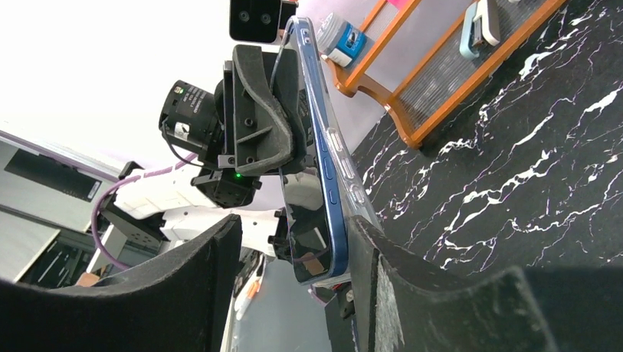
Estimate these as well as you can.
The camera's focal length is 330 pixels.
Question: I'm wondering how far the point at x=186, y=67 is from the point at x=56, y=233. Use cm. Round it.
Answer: roughly 288 cm

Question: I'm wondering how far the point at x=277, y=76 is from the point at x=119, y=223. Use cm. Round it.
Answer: roughly 42 cm

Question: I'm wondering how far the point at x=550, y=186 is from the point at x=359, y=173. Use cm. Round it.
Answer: roughly 39 cm

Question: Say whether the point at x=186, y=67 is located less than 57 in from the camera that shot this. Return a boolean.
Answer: true

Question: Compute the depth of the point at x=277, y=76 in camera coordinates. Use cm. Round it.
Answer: Its depth is about 22 cm.

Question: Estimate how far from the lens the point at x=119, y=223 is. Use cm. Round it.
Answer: 51 cm, roughly.

